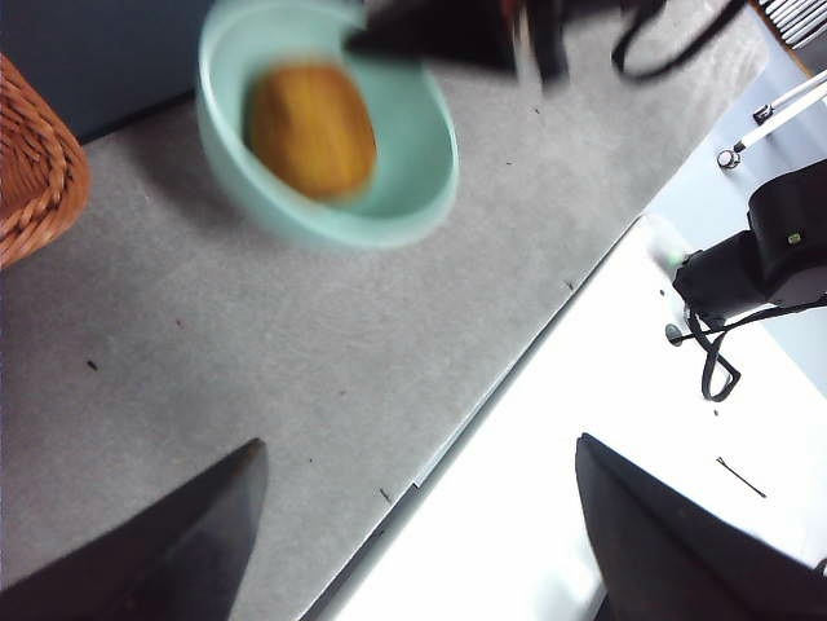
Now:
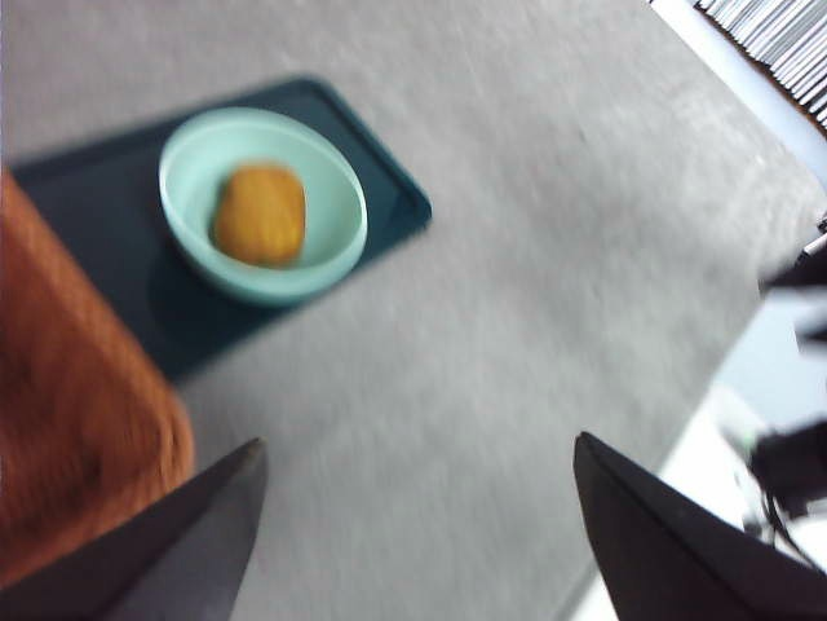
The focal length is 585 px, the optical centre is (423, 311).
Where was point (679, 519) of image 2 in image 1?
on the gripper
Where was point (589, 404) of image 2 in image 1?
[525, 217]
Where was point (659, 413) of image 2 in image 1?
[592, 231]
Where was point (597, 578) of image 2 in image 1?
[526, 372]
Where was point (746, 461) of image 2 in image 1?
[672, 278]
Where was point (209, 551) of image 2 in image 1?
on the gripper
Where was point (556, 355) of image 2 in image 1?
[493, 168]
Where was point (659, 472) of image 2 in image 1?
[589, 284]
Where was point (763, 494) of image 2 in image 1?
[686, 309]
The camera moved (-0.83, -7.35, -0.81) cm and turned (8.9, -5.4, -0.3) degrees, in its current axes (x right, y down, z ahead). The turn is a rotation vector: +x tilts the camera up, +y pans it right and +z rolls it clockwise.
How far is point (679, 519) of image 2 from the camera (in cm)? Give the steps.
Same point in image 1: it moves with the camera, so can't triangulate
Depth by eye ≈ 8.6 cm
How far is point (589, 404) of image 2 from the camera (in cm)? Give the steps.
Same point in image 1: (525, 217)
Lens distortion: small
Corrected for the turn = (525, 217) rotated by (-8.9, 5.4, 0.3) degrees = (582, 308)
Shift in y = 308 − 404 = -96 px
Pixels from centre = 308 − 311 = -3 px
Depth = (focal length × move down − pixels from centre × move ahead) ÷ shift = (585 × (-7.35) − (-3) × (-0.81)) ÷ (-96) = (-4299.75 − 2.43) ÷ (-96) = -4302.18 ÷ (-96) = 44.8 cm
